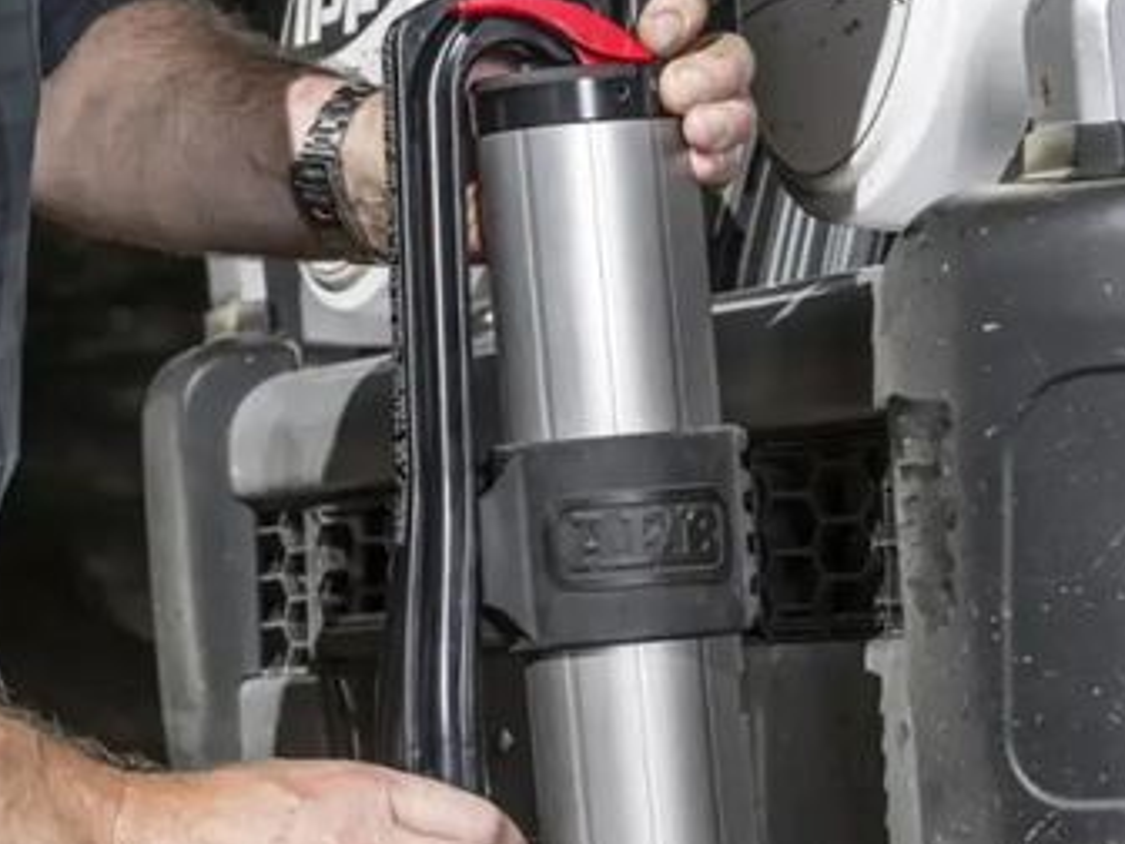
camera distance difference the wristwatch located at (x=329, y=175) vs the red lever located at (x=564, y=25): 39 centimetres.
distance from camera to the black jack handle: 195 centimetres.
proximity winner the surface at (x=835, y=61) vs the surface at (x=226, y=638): The surface at (x=835, y=61).
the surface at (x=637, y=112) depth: 195 centimetres.
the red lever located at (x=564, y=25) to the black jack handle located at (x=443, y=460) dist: 19 centimetres.
